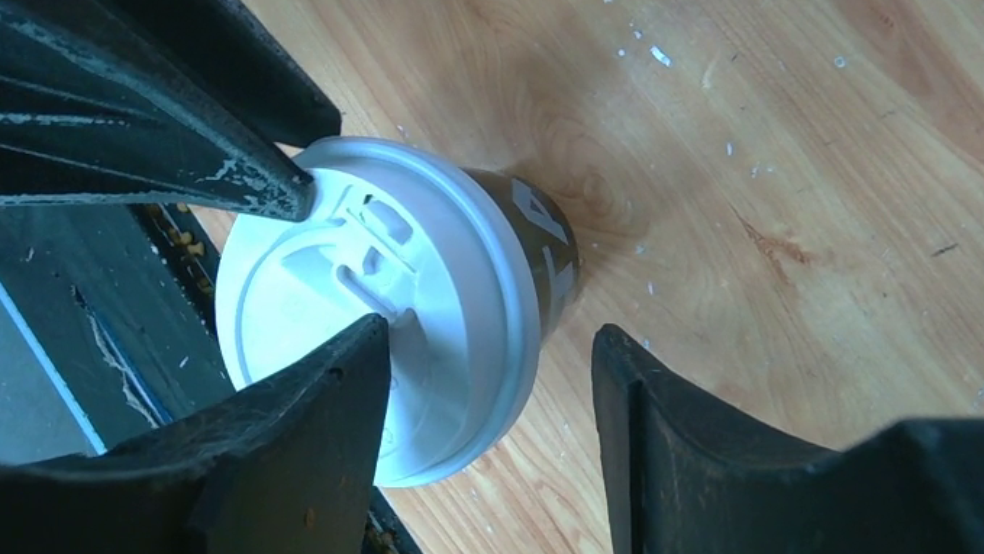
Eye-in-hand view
What lateral offset do the fingertips have to make up to be aligned with the white lid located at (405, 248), in mm? Number only. Use signs: + is right.
-18
What's the forward offset of the white lid from the fingertips along the tool axis, in mm? Number only.
5
